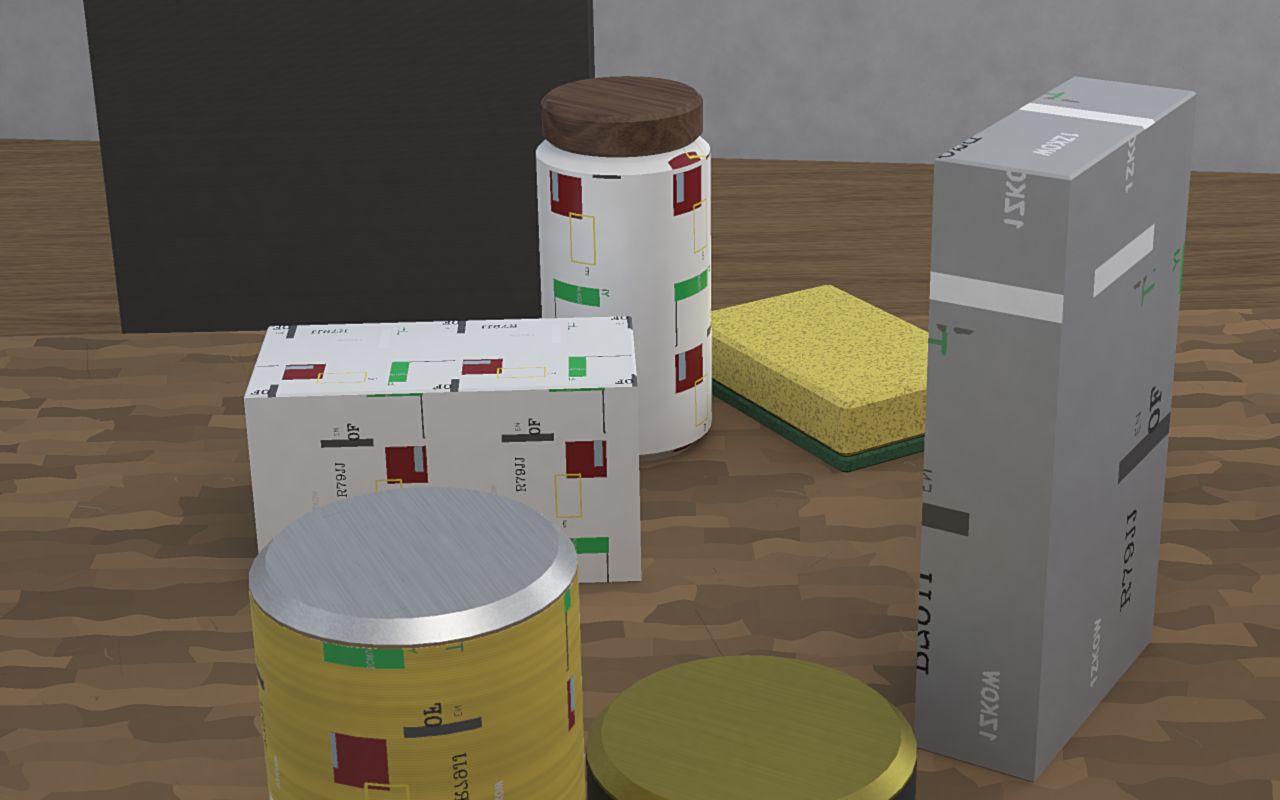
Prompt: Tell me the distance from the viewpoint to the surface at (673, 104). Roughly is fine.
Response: Roughly 76 centimeters from the viewpoint.

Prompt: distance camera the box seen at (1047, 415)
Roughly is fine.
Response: Maybe 56 centimeters.

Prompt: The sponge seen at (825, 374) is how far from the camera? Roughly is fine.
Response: The depth is 80 centimeters.

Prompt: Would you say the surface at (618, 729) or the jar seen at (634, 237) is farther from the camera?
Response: That's the jar seen at (634, 237).

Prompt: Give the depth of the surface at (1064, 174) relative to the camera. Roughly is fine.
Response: 53 centimeters or so.

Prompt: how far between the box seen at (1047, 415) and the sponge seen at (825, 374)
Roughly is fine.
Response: It's about 25 centimeters.

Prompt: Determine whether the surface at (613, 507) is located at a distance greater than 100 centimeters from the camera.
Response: No.

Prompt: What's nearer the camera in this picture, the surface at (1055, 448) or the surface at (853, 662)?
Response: Looks like the surface at (1055, 448).

